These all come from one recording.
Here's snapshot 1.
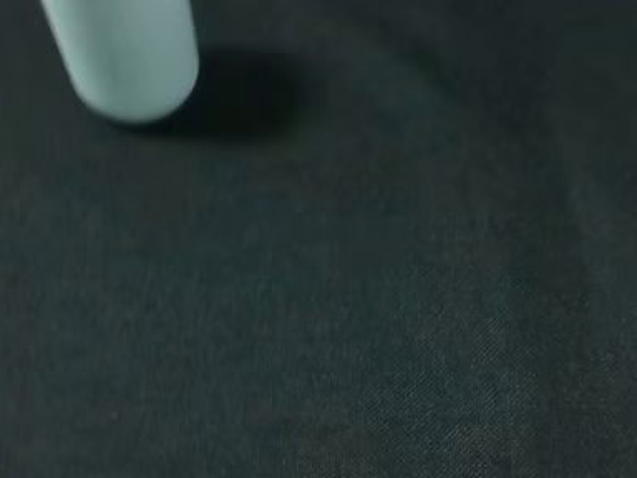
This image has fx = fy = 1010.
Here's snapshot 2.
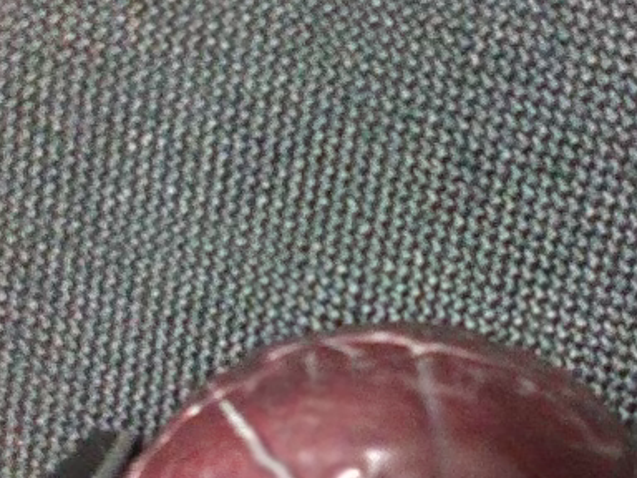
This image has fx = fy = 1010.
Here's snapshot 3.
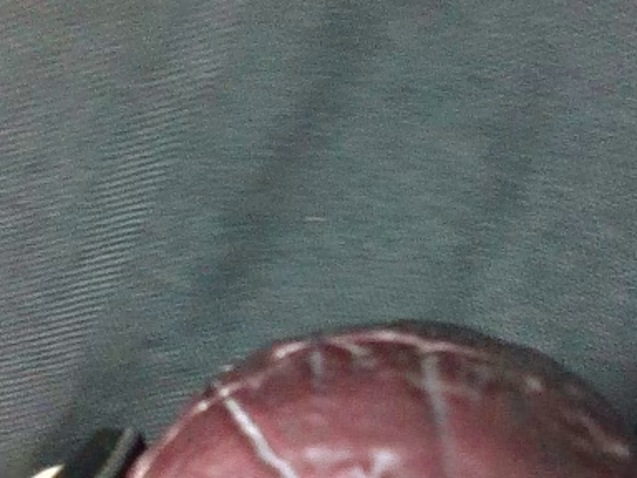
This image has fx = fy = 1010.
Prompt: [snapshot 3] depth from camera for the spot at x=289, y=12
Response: The camera is separated from the spot at x=289, y=12 by 26.0 cm.

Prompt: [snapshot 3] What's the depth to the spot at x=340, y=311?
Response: From where the picture was taken, the spot at x=340, y=311 is about 28.0 cm away.

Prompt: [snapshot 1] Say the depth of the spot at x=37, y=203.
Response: The spot at x=37, y=203 appears at a camera distance of 50.7 cm.

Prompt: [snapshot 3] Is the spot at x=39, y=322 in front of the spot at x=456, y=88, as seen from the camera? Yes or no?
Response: No.

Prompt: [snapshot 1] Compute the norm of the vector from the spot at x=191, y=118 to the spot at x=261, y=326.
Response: The actual distance between the spot at x=191, y=118 and the spot at x=261, y=326 is close to 13.4 cm.

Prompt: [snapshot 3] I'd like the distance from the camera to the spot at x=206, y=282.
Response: The spot at x=206, y=282 sits 28.4 cm from the camera.

